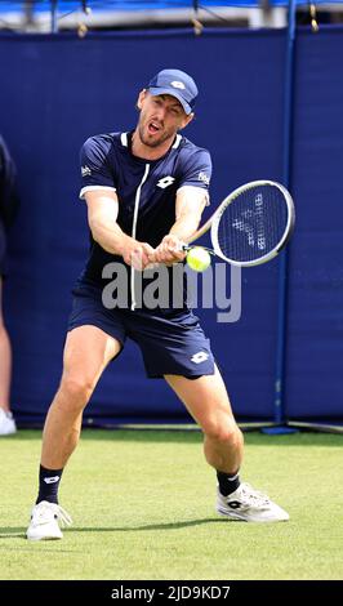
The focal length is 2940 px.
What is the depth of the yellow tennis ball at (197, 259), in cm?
1221.1
